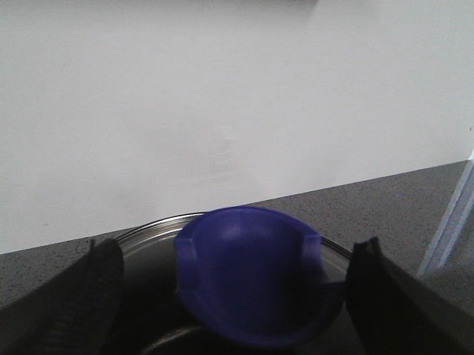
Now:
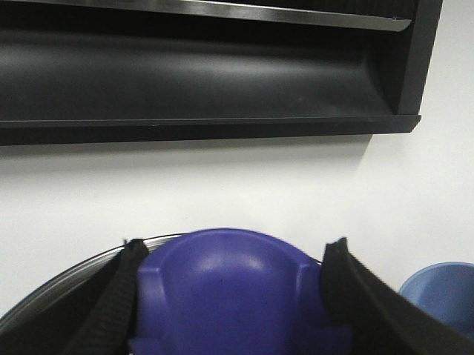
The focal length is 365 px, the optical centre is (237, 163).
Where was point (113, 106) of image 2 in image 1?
out of view
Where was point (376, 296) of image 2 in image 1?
on the gripper
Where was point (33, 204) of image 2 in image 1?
out of view
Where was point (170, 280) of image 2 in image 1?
on the gripper
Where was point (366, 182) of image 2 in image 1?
[321, 34]
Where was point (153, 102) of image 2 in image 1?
out of view
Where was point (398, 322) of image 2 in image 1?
on the gripper
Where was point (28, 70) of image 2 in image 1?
out of view
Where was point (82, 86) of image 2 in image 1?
out of view
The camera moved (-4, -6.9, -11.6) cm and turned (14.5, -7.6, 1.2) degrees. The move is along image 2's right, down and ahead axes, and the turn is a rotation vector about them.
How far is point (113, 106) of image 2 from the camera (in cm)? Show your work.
In image 1: out of view, so can't triangulate
Depth ≈ 34.5 cm
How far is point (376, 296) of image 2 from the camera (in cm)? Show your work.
In image 1: it moves with the camera, so can't triangulate
Depth ≈ 8.1 cm
